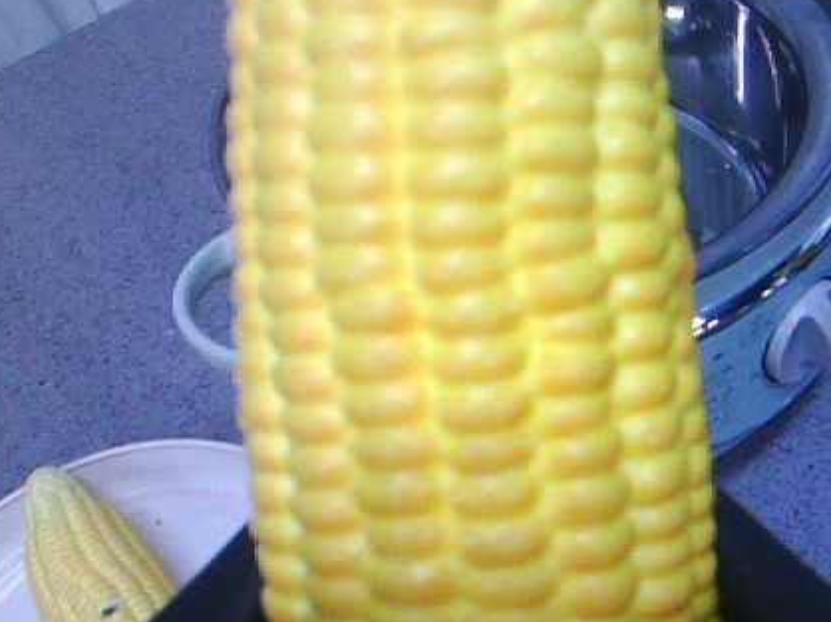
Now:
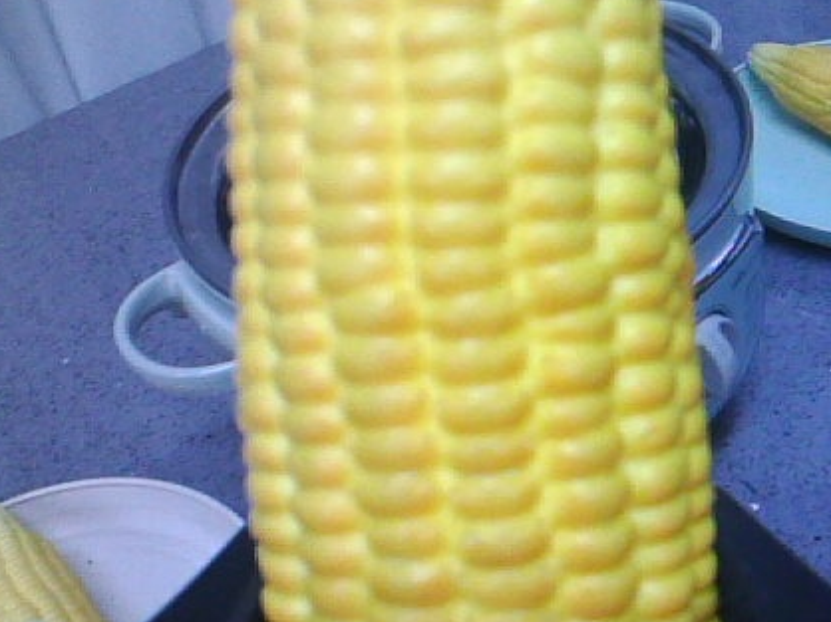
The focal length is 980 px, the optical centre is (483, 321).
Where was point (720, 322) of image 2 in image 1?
[829, 289]
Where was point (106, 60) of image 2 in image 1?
out of view
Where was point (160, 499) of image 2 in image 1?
[224, 461]
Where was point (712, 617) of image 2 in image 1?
on the gripper
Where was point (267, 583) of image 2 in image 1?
on the gripper
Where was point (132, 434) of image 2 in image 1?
[188, 386]
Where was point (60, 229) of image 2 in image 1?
[93, 159]
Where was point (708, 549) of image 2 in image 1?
on the gripper
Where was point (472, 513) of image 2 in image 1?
moved
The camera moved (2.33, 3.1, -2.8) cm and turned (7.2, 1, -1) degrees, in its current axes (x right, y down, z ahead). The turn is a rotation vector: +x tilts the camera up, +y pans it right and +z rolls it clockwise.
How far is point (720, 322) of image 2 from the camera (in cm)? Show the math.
Same point in image 1: (829, 289)
Lens distortion: small
With the camera's turn undone = (829, 289) rotated by (-7.2, -1, 1) degrees = (811, 418)
Shift in y = 418 - 322 = 96 px
Pixels from centre = 418 - 321 = 97 px
Depth = (focal length × move down - pixels from centre × move ahead) / shift = (980 × 3.1 - 97 × (-2.8)) / 96 = (3038 - (-271.6)) / 96 = 3309.6 / 96 = 34.5 cm
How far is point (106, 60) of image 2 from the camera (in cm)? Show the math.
Same point in image 1: out of view, so can't triangulate
Depth by eye ≈ 72.3 cm
